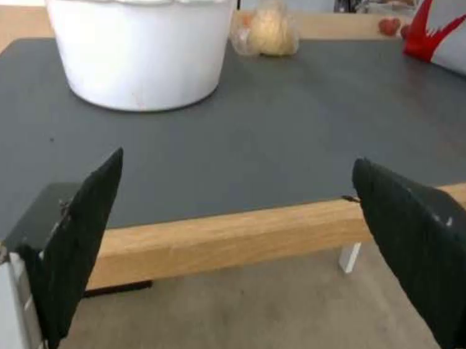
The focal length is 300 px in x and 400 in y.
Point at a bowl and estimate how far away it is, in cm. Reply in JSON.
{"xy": [142, 36], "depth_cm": 27.7}
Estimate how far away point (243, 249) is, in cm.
21.1
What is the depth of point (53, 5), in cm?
28.7
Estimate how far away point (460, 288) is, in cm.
7.5
